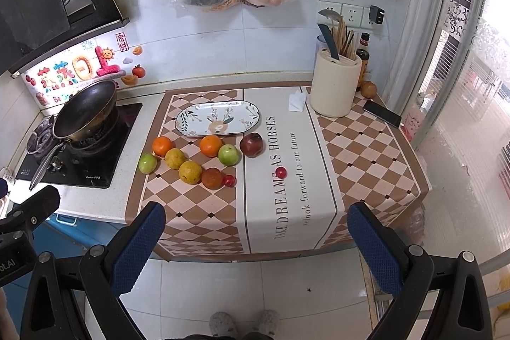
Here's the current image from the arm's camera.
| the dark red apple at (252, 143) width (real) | 2.6 inches |
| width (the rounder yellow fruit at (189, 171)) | 2.4 inches |
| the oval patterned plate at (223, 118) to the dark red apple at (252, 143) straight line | 7.5 inches |
